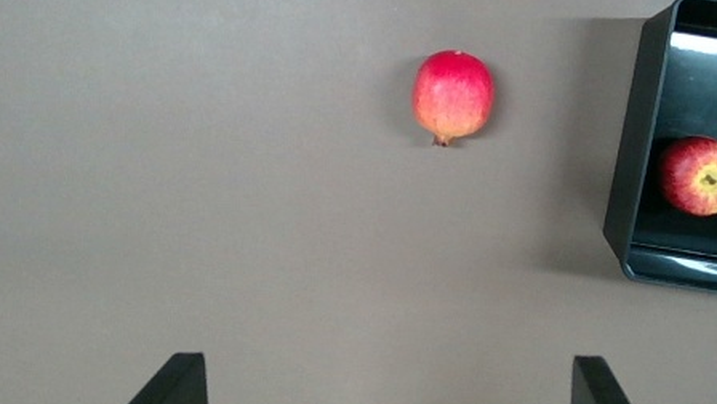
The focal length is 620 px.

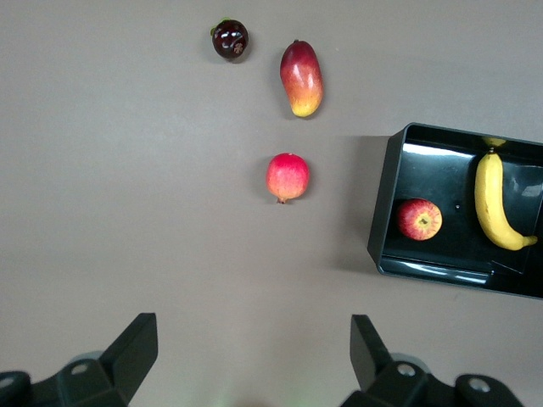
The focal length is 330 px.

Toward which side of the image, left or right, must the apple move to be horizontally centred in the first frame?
Left.

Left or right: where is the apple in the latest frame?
Right.

